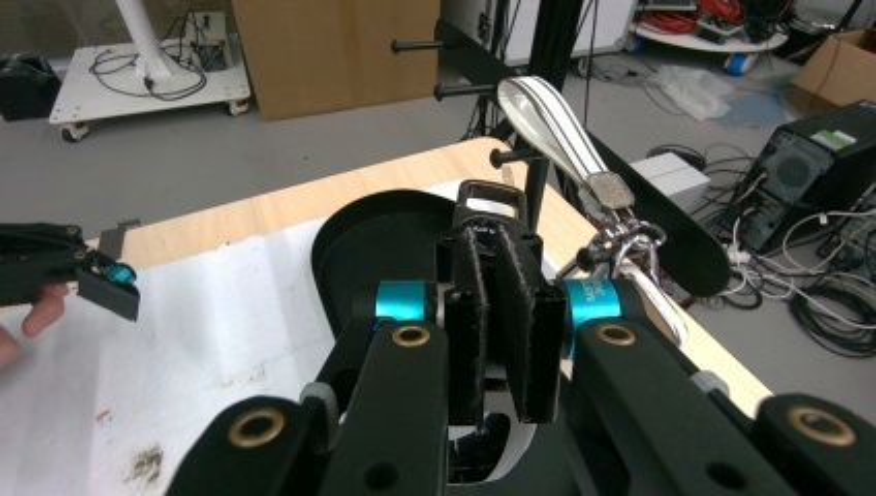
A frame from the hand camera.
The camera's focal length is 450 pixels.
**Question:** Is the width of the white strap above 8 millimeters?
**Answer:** yes

